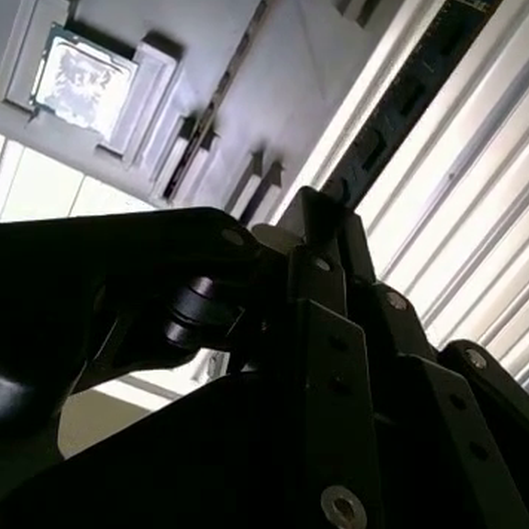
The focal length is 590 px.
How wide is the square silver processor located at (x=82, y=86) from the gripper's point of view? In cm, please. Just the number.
3.7
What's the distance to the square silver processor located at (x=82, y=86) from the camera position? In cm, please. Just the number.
24.9
